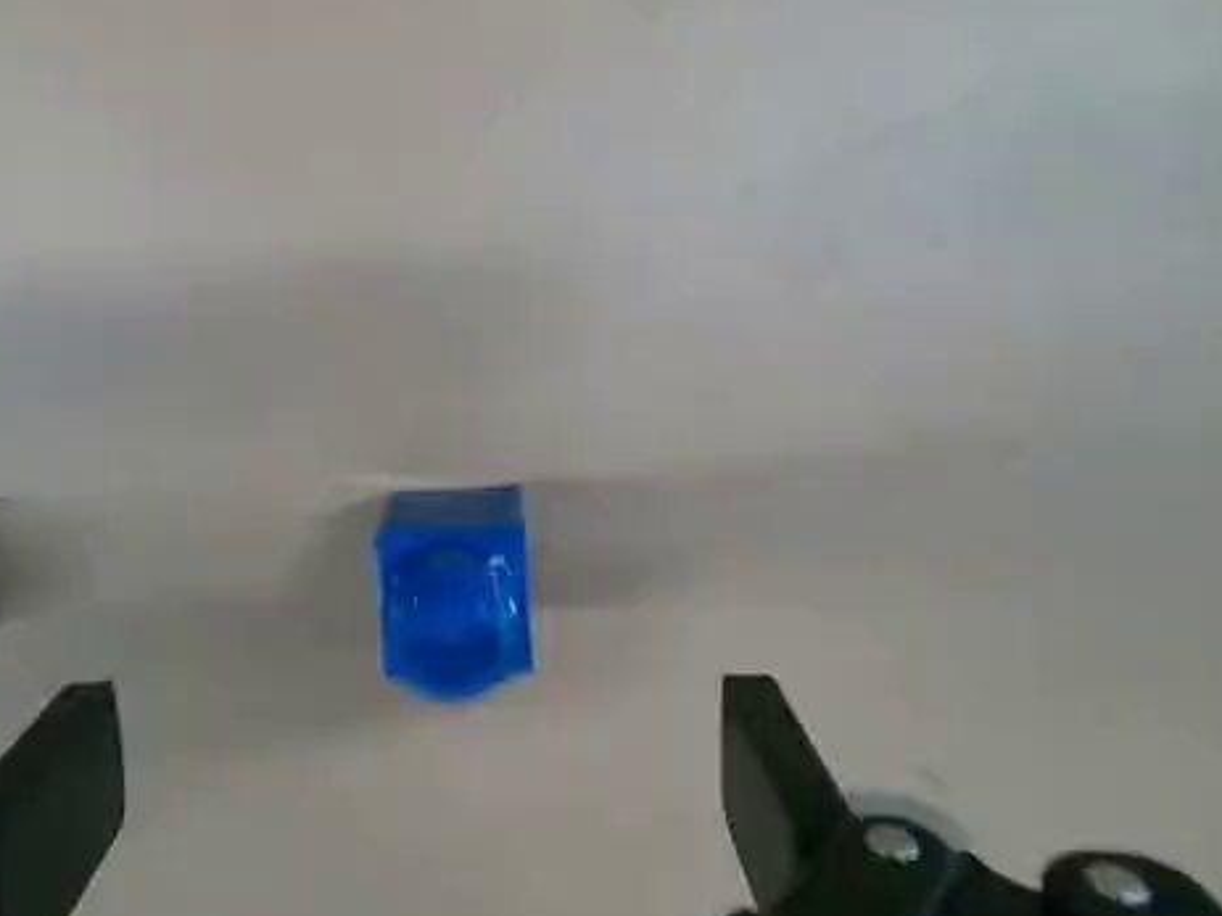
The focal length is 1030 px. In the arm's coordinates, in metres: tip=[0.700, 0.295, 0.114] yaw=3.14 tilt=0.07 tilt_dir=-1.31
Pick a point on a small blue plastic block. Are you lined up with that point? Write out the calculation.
Small blue plastic block: pixel (450, 545)
Spot straight below the gripper: (454, 563)
Error right in the image ≈ -0.001 m
Error up in the image ≈ 0.003 m
Image right, in the arm's axes = (cos(yaw), sin(yaw)) = (cos(3.14), sin(3.14)) = (-1.000, 0.002)
Image up, in the arm's axes = (-sin(yaw), cos(yaw)) = (-0.002, -1.000)
Move = error right * image right + error up * image up = -0.001 * (-1.000, 0.002) + 0.003 * (-0.002, -1.000) = (0.001, -0.003) m
Target = tip + move = (0.700, 0.295) + (0.001, -0.003) = (0.701, 0.292) m
Length of the move = sqrt(0.001^2 + (-0.003)^2) = 0.003 m
Lined up (within 0.02 m)? 0.003 < 0.02, so yes
